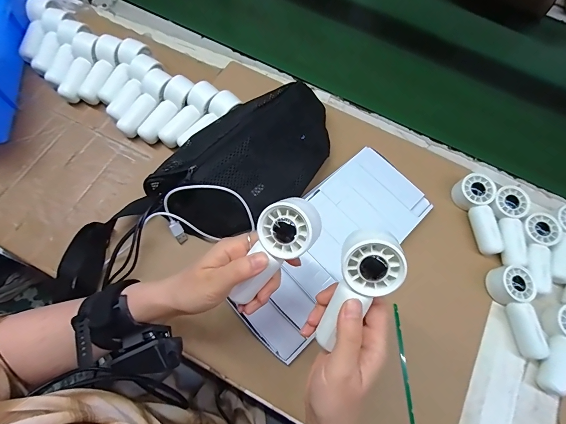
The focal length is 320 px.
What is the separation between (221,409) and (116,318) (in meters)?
0.261

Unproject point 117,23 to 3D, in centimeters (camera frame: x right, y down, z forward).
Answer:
(-29.1, -33.3, 56.5)

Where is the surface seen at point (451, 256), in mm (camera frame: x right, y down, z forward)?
(249, 65, 466)

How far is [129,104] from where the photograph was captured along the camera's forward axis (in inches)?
18.47

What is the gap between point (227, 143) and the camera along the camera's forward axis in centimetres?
38.6

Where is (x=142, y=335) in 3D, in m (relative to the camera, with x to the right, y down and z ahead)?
(-0.135, 0.120, 0.310)

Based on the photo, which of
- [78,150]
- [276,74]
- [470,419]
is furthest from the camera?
[276,74]

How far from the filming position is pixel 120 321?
0.296 m

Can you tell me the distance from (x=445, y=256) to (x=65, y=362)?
49.0 centimetres

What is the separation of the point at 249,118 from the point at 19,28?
411 mm

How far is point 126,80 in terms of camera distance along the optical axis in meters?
0.478

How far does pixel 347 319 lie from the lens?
24.2 centimetres

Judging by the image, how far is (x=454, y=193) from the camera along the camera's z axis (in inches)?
17.95

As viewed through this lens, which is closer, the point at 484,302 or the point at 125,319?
the point at 125,319

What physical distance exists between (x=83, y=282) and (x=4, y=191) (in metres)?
0.179

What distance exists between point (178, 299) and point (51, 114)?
0.399 meters

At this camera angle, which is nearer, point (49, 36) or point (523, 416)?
point (523, 416)

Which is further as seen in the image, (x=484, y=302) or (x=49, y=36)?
(x=49, y=36)

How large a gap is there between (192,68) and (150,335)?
0.426 metres

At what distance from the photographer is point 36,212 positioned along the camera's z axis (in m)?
0.430

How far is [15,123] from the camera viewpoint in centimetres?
47.2

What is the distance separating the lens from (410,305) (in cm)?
49.4

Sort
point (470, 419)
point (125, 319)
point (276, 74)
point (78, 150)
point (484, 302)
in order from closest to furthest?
1. point (125, 319)
2. point (470, 419)
3. point (484, 302)
4. point (78, 150)
5. point (276, 74)
